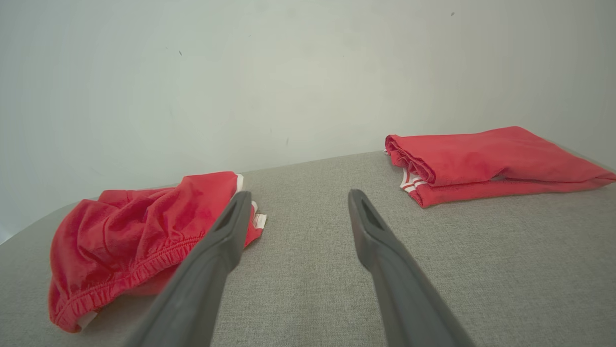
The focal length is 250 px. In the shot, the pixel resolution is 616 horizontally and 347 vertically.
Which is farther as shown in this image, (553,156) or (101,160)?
(101,160)

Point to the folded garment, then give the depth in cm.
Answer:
[491,163], 26.0 cm

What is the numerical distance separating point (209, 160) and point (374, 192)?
1.588ft

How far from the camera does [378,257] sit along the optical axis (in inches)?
3.00

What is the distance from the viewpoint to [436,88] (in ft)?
1.74

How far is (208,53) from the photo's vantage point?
1.770ft

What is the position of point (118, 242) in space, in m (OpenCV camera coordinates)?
(-0.154, 0.056, 0.190)

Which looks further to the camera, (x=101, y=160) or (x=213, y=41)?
(x=101, y=160)

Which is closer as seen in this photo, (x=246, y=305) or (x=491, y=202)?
(x=246, y=305)

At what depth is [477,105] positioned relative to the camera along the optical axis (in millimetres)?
537

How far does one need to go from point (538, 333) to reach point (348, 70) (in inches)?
20.02

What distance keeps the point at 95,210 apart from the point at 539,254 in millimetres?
377

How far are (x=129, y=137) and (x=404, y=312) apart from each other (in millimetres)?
771

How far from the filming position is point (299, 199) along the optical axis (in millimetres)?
329

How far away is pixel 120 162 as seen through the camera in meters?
0.67

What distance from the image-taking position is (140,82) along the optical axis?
577 mm

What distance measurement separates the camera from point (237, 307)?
201 mm

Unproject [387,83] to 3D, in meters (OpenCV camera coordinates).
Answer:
(0.171, -0.194, 0.535)
